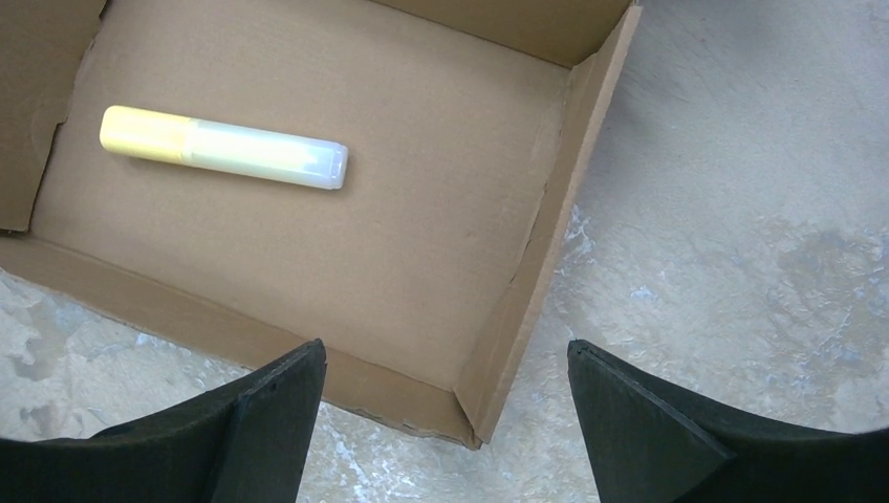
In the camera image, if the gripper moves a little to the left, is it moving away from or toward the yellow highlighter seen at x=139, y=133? toward
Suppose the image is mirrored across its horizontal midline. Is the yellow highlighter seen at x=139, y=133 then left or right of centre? left
